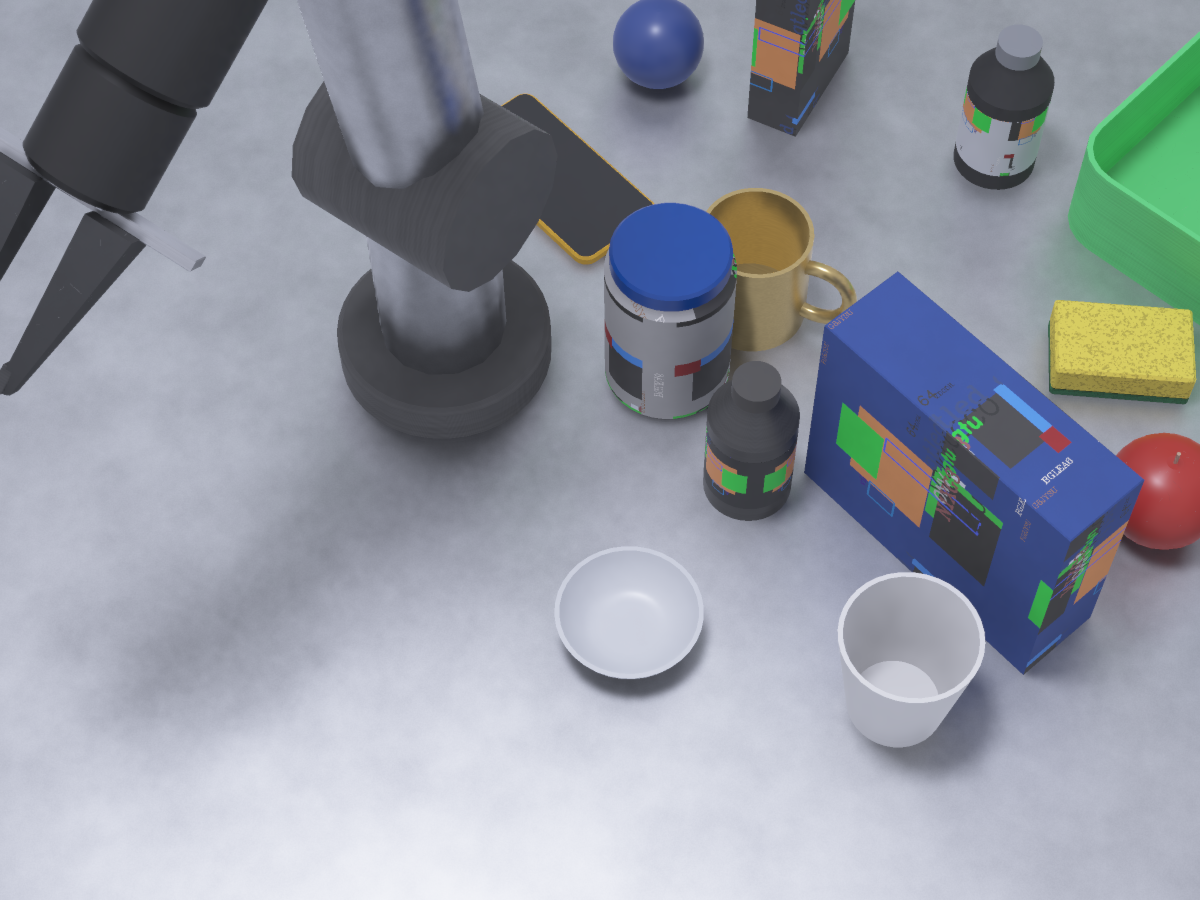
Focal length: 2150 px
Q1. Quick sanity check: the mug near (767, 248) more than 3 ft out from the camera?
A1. Yes.

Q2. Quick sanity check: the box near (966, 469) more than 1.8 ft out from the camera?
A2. Yes.

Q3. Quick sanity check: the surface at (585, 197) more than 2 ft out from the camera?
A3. Yes.

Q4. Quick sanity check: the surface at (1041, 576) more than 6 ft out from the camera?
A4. No.

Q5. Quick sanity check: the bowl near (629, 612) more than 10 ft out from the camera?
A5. No.

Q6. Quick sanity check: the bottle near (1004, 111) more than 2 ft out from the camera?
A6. Yes.

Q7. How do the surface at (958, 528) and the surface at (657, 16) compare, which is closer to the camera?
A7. The surface at (958, 528).

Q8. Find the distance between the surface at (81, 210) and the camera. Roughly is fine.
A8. 5 ft.

